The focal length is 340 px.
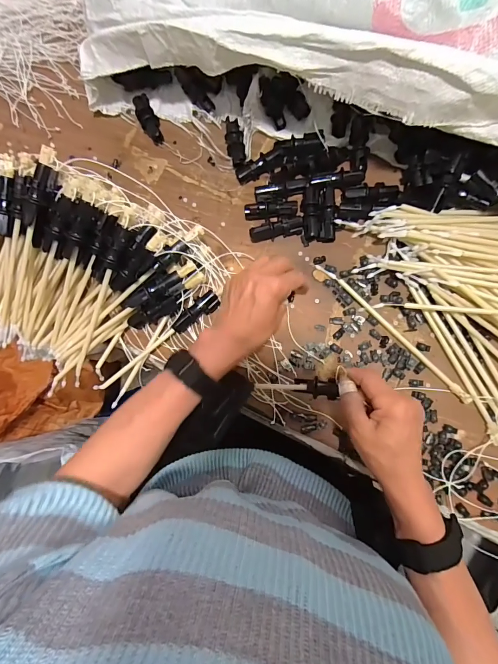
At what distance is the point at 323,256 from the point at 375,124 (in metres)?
0.189

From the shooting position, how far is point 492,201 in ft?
1.233

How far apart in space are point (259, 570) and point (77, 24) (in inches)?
27.51

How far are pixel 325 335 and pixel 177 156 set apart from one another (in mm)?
314

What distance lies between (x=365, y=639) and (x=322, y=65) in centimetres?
45.0

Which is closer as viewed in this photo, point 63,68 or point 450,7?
point 450,7

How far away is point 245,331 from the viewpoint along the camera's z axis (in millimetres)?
341

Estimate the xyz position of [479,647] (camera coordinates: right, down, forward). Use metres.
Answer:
(0.185, 0.253, 0.275)

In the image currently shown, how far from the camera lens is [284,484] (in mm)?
378

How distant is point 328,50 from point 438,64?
97 millimetres

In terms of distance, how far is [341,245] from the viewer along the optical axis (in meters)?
0.440

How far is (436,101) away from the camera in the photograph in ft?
1.044

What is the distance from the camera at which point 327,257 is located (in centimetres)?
43.7

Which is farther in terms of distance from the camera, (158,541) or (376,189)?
(376,189)

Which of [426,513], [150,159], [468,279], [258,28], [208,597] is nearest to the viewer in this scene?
[208,597]

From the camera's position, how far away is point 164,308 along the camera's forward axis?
41.4 cm

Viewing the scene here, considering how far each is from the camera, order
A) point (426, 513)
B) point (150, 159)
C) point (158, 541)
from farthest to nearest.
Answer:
point (150, 159) > point (426, 513) > point (158, 541)

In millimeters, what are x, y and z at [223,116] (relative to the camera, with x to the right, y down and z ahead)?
(-35, -291, 465)

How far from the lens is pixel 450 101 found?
315 millimetres

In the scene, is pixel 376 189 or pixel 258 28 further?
pixel 376 189

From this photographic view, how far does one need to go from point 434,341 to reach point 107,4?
545 millimetres

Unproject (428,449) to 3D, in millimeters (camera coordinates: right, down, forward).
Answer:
(206, 135, 394)

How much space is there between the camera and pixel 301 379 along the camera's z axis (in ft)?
1.310
